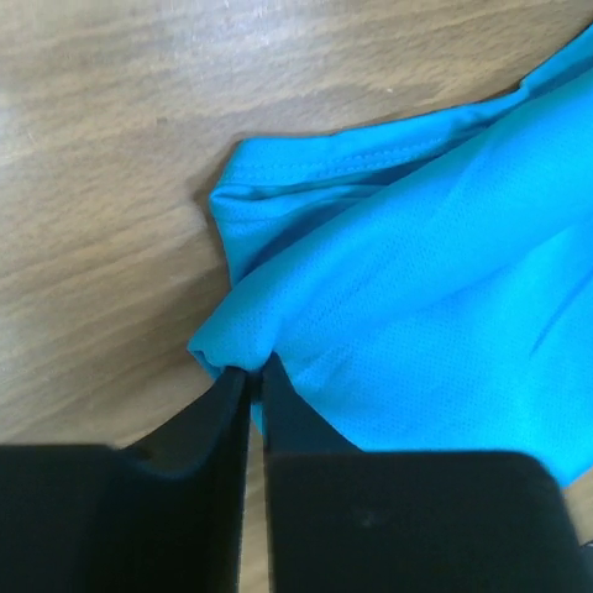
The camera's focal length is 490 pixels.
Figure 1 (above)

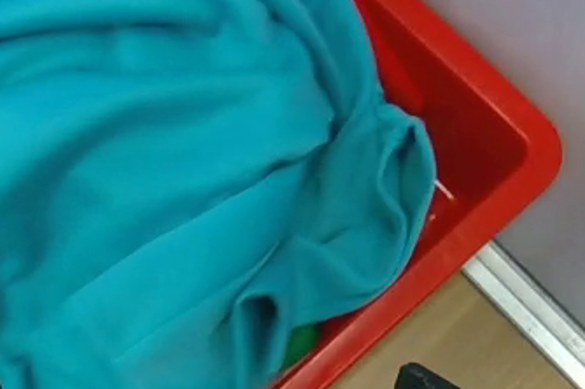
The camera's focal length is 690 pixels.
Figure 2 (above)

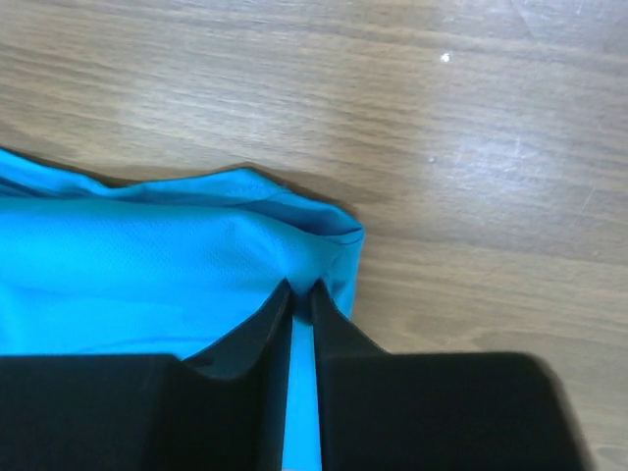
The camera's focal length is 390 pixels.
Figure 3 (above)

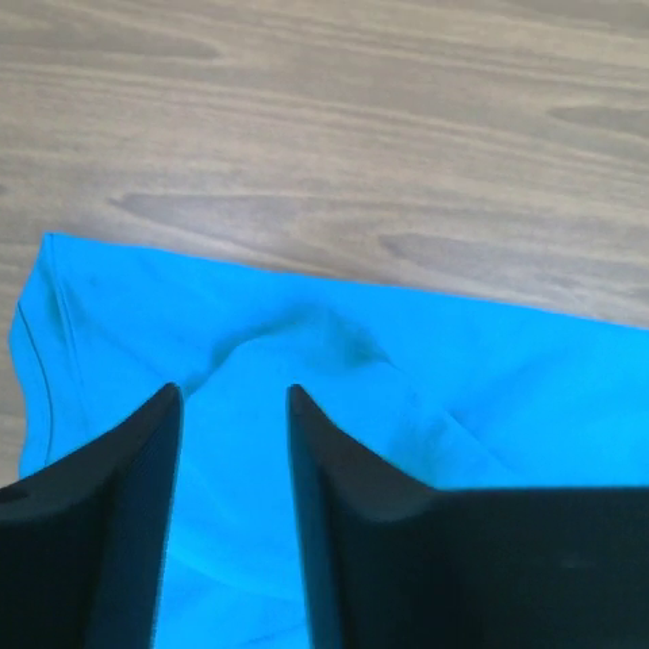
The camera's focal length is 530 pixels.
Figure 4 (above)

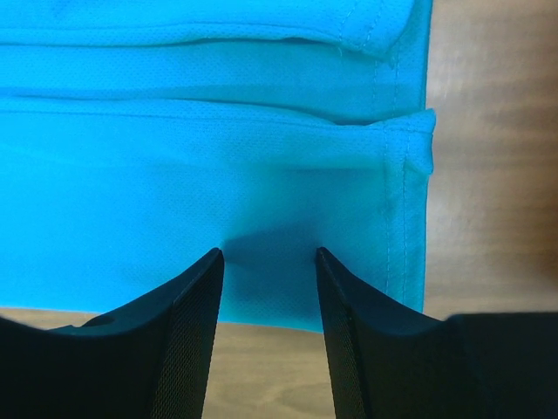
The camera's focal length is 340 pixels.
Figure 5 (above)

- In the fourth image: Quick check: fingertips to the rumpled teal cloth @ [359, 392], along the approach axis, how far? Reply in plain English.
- Around 49 millimetres forward.
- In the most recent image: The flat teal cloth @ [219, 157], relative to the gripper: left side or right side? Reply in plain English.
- Left, judging by the image.
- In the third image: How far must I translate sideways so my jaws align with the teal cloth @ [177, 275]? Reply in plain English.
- 51 millimetres left.
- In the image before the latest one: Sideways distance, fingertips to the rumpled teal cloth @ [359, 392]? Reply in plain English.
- 53 millimetres right to line up with the rumpled teal cloth @ [359, 392].
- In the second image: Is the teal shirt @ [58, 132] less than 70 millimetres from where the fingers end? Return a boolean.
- False
